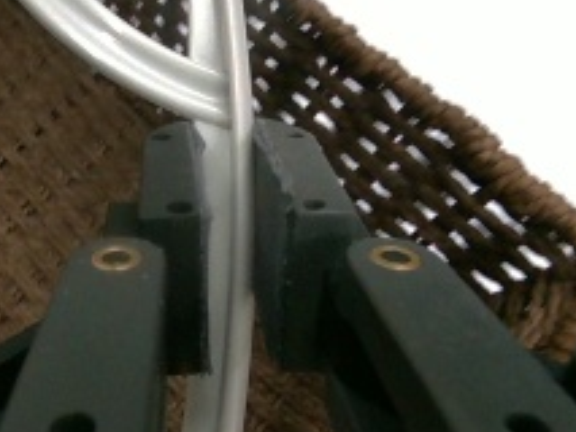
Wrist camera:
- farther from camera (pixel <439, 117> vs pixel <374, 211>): pixel <374, 211>
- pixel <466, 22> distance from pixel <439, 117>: 232 mm
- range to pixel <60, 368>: 58 mm
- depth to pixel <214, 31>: 120 mm
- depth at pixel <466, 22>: 377 mm
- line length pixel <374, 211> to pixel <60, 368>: 170 mm
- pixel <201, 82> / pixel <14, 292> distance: 153 mm
